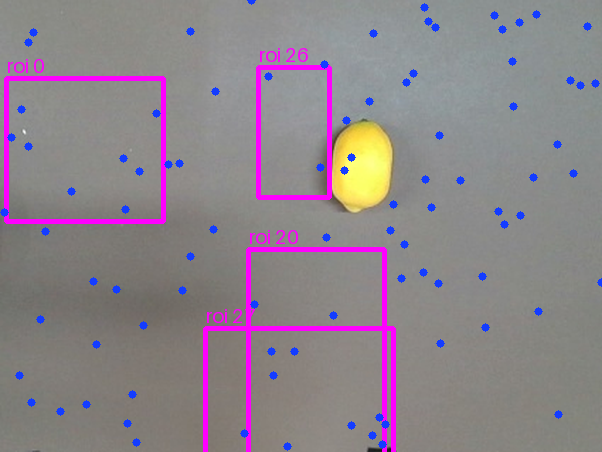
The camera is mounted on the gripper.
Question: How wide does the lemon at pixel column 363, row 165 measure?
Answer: Around 2.4 inches, I'd say.

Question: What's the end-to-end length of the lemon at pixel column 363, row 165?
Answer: Approximately 3.5 inches.

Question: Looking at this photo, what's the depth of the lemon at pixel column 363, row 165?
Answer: About 20.9 inches.

